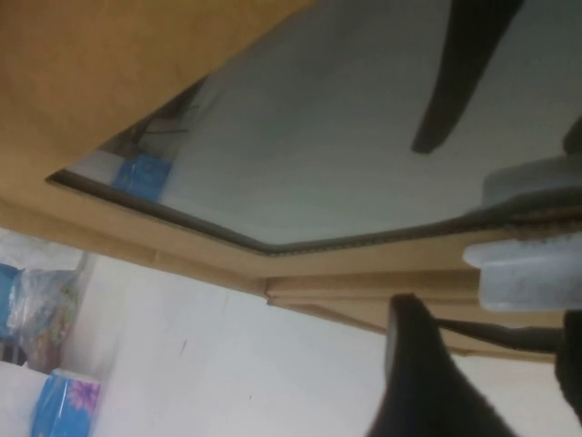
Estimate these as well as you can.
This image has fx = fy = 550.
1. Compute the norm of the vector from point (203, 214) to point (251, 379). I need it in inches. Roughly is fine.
15
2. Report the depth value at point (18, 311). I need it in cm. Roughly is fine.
110
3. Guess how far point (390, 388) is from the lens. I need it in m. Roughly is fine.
0.08
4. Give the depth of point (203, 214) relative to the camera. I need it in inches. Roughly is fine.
7
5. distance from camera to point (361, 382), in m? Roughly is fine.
0.40
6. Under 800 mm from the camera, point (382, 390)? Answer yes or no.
Yes
